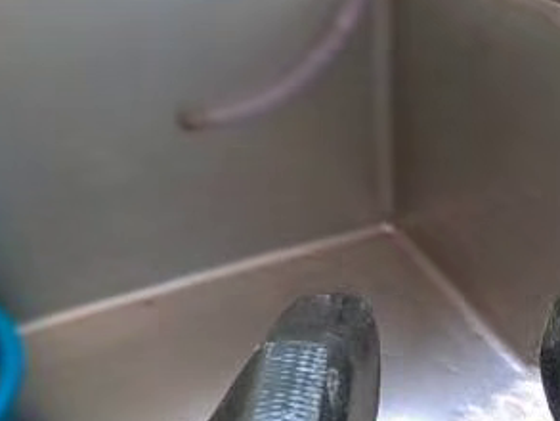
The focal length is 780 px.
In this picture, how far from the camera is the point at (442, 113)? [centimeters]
46.7 centimeters
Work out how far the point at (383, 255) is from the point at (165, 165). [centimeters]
16.7 centimeters
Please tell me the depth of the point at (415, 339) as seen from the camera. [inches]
19.1 inches
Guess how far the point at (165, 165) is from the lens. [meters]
0.508 meters
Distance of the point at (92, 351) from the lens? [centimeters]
50.9 centimeters
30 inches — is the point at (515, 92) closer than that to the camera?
Yes
